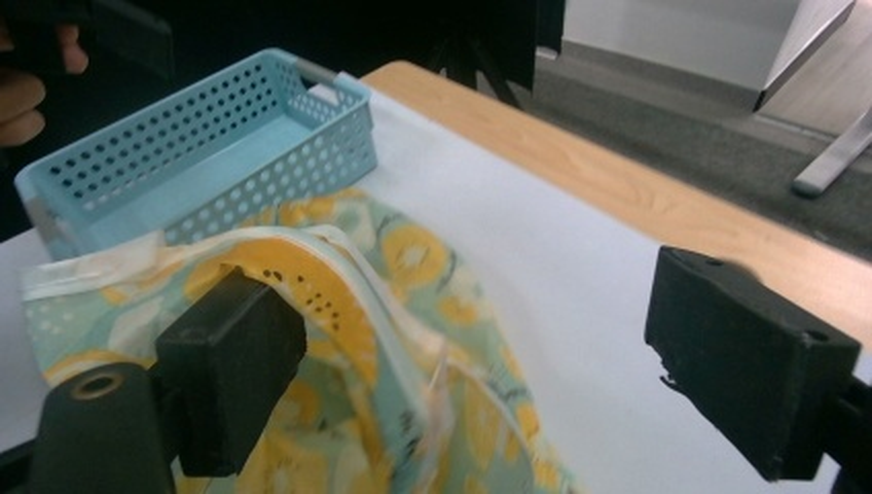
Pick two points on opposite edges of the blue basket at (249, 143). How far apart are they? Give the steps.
Real size ≈ 30.5 cm
Edge pixels: (32, 217), (366, 96)
Size in the image = √((366 - 32)² + (217 - 96)²) = 355 px
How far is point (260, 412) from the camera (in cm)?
7.9
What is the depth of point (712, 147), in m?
1.341
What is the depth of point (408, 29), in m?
1.407
